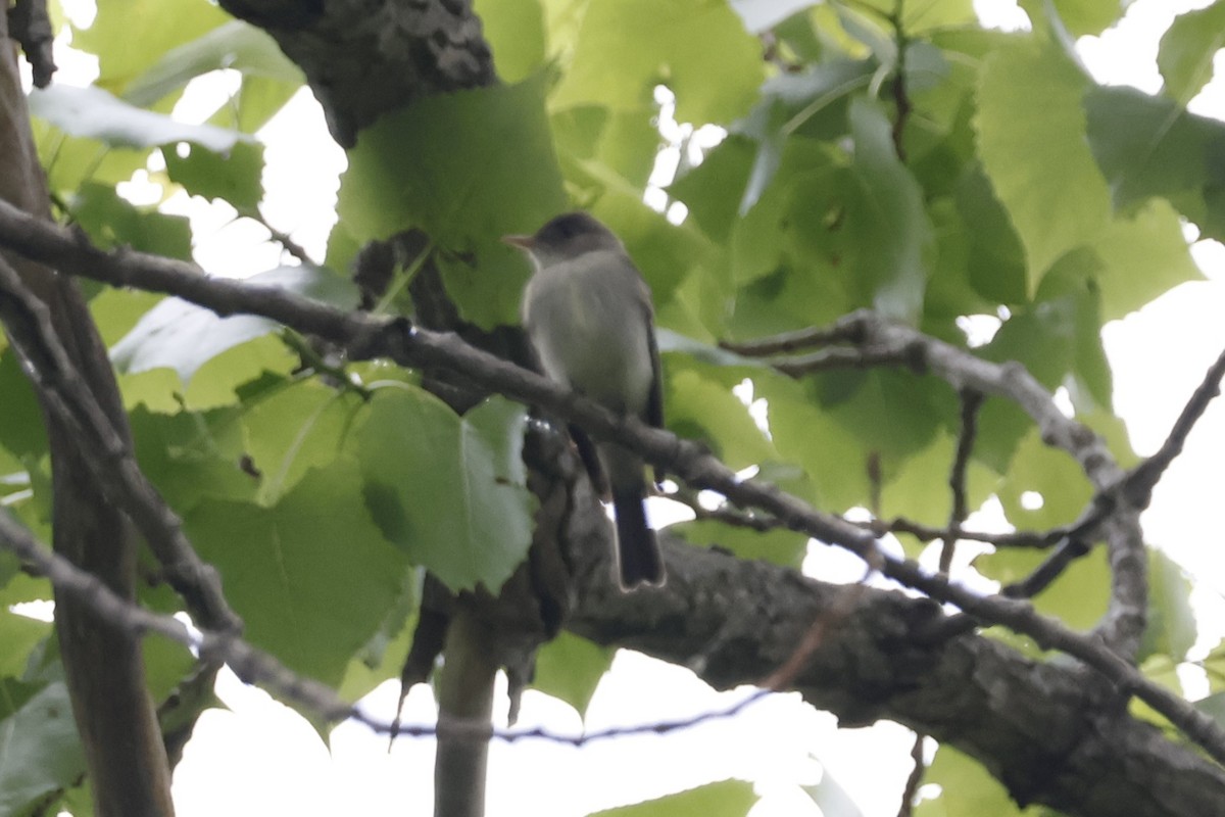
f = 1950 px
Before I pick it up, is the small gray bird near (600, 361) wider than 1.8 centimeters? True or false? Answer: true
